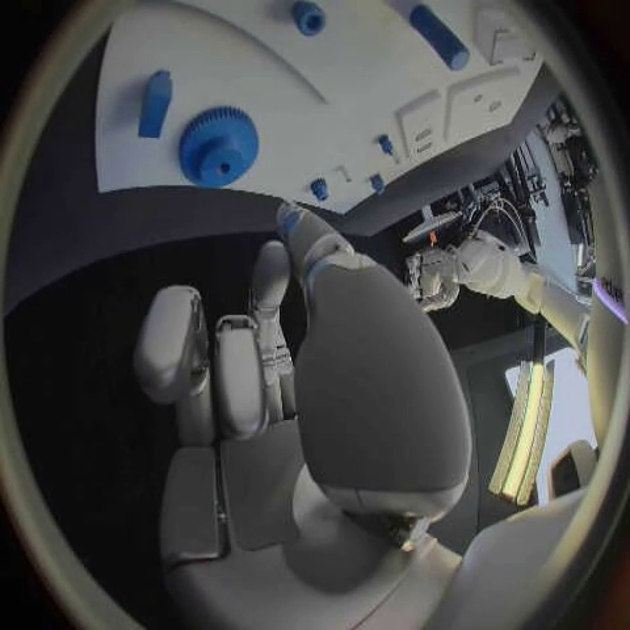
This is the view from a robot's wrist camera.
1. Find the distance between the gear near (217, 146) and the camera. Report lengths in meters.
The camera is 0.091 m from the gear near (217, 146).
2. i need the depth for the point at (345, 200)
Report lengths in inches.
Roughly 12.2 in.
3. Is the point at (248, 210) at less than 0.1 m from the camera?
no
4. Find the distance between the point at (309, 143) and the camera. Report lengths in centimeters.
The point at (309, 143) sits about 14.7 cm away.
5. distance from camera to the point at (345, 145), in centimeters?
Depth: 16.5 cm.
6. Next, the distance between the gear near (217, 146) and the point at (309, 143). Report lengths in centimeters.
It comes to 9.5 cm.
